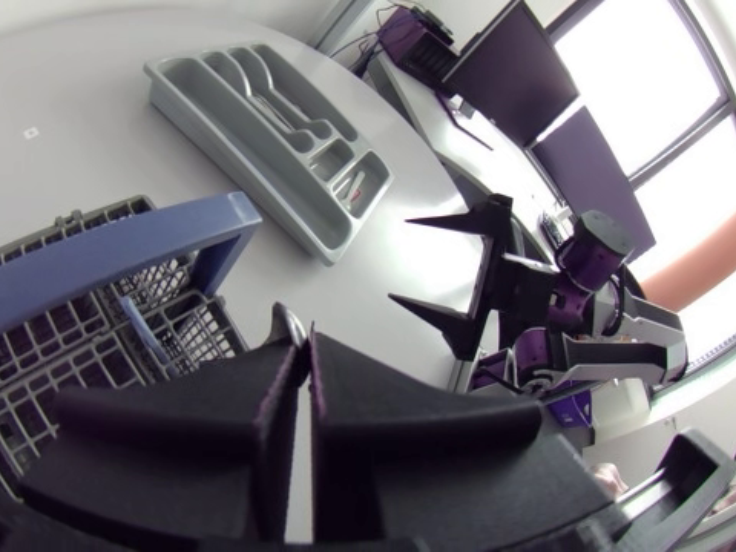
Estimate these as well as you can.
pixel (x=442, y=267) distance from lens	64.0 centimeters
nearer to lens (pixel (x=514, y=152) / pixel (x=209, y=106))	pixel (x=209, y=106)
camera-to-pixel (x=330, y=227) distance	46.9 centimeters
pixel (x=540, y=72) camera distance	110.2 centimeters
